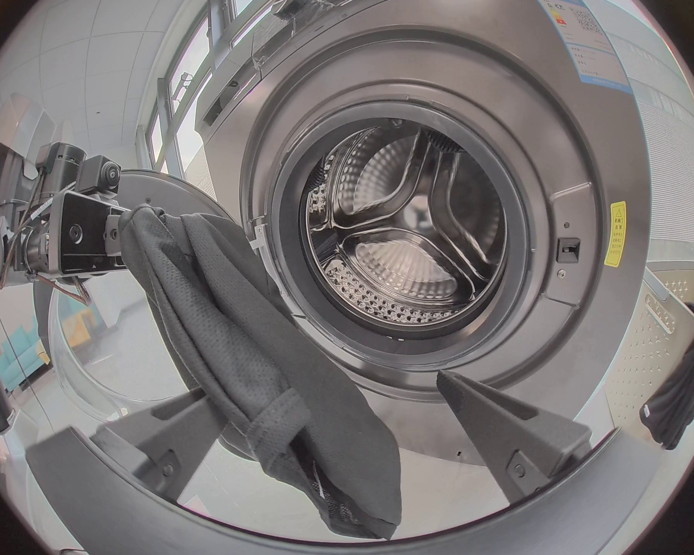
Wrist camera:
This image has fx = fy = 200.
How far into the scene is the spot at pixel column 313, row 335, counting from the camera? In inches, please. A rough figure will do. Digits only. 14
please estimate depth for the spot at pixel column 425, row 175
In inches, please. A rough figure will do. Digits only. 15
Distance of the spot at pixel column 386, row 169 from the lens? In inches, please. A rough figure will do. Digits only. 18
At what distance from the camera does the spot at pixel column 441, row 274 appear? In inches, please. A rough figure will do. Digits only. 19
What's the camera depth reading for the spot at pixel column 448, row 127? In inches, please. A rough figure will do. Digits only. 5
Is the spot at pixel column 393, row 402 nearer to the point the photo was taken from than the spot at pixel column 487, row 277? Answer yes or no. Yes.
Estimate, in the real 3D scene, the distance from the spot at pixel column 448, row 127 to the spot at pixel column 393, row 402. In inches, please. A rough figure will do. Digits only. 15
